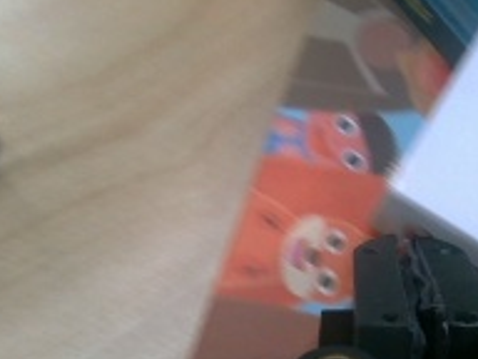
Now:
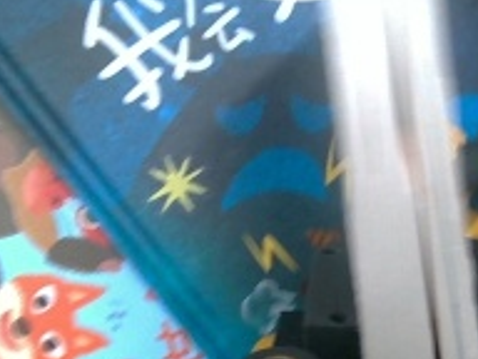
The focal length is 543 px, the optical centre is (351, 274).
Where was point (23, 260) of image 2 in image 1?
[416, 139]
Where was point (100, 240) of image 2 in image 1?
out of view
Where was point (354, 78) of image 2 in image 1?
out of view
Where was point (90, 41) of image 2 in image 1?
out of view
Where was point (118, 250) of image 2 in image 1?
out of view
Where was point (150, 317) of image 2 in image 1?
out of view
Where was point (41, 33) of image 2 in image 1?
out of view
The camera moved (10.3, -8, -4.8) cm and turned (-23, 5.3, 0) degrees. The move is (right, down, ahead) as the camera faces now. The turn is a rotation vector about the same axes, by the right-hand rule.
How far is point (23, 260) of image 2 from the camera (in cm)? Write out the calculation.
Match in image 1: (416, 139)
Lens distortion: small
Corrected for the turn = (416, 139) rotated by (23, -5.3, 0) degrees = (373, -132)
Parallax in y = -132 - 260 = -392 px
Pixels from centre = -132 - 274 = -406 px
Depth = (focal length * move down - pixels from centre * move ahead) / parallax = (543 * (-8) - (-406) * (-4.8)) / (-392) = (-4344 - 1948.8) / (-392) = -6292.8 / (-392) = 16.1 cm
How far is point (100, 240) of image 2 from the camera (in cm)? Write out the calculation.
Match in image 1: out of view, so can't triangulate
Depth: about 16.7 cm
